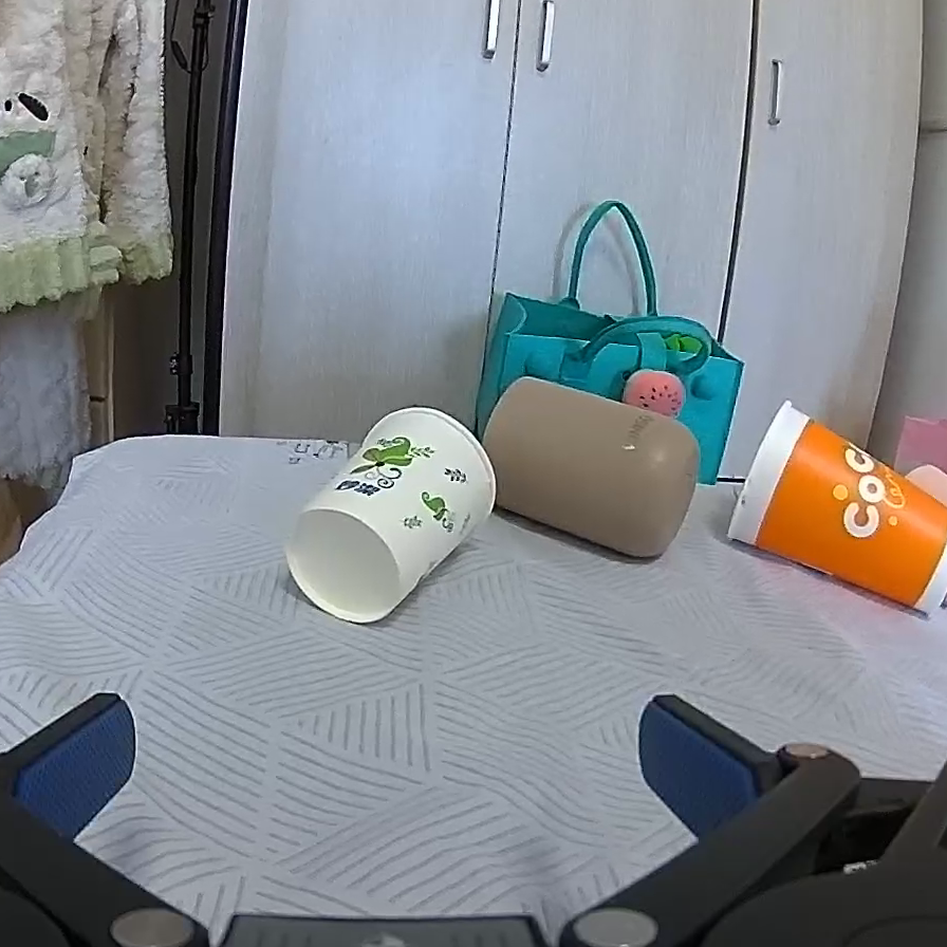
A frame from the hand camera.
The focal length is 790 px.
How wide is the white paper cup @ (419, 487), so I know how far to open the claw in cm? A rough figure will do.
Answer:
5
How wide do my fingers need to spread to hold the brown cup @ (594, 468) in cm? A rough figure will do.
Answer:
7
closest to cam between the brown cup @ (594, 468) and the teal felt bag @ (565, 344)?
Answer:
brown cup
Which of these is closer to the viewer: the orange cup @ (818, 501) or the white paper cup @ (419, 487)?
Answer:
white paper cup
